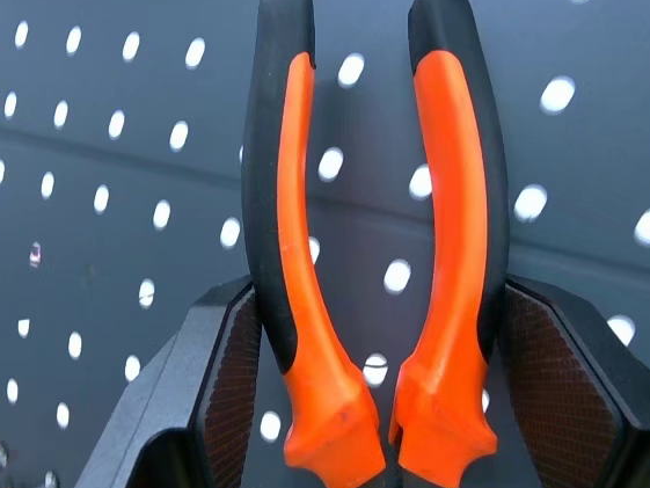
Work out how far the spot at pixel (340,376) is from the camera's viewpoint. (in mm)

85 mm

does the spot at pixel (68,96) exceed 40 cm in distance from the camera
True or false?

false

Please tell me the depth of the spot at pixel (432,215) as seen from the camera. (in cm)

10.8 cm

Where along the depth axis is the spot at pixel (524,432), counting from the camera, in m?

0.083 m

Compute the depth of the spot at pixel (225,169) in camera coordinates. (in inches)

5.1 in

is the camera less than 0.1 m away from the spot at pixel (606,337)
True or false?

true

